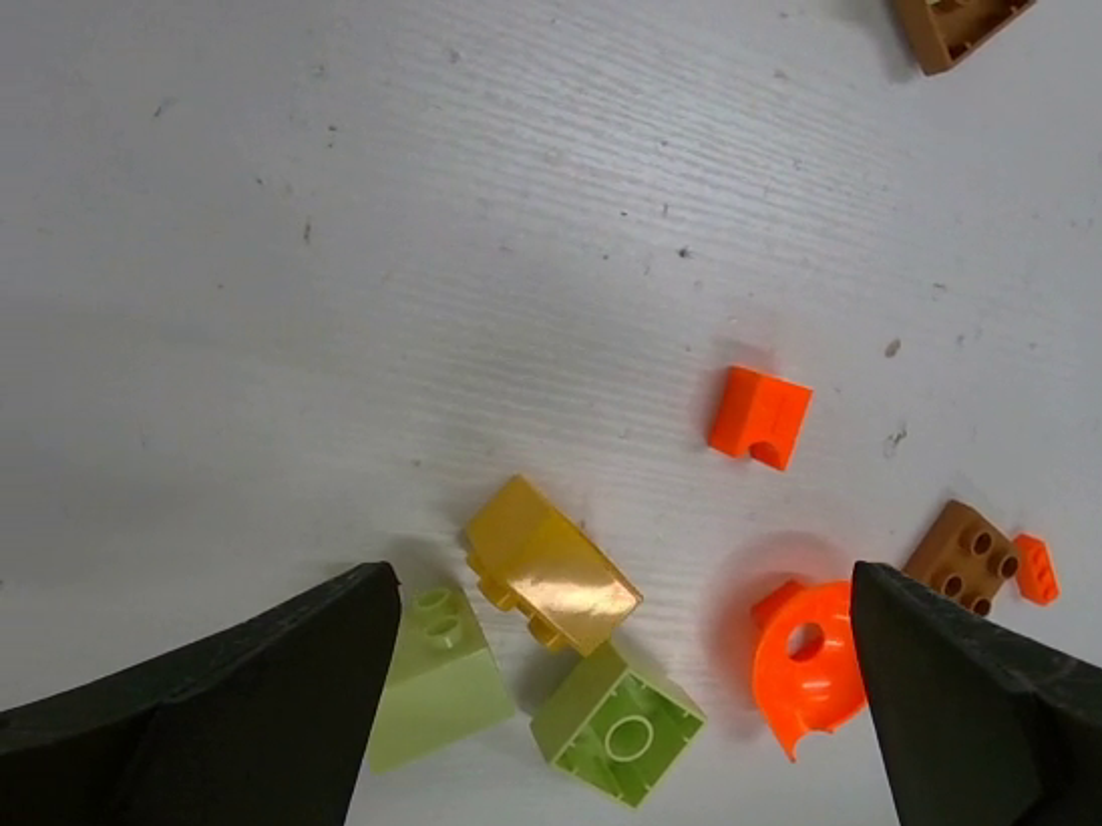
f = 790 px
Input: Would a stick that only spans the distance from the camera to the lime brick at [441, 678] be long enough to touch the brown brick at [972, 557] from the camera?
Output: No.
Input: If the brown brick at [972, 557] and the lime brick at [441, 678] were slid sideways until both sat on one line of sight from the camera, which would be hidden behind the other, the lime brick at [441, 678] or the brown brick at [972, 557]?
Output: The brown brick.
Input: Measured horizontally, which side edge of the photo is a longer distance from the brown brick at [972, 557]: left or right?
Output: Left.
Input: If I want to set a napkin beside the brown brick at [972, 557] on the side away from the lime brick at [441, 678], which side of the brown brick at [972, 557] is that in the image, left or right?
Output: Right.
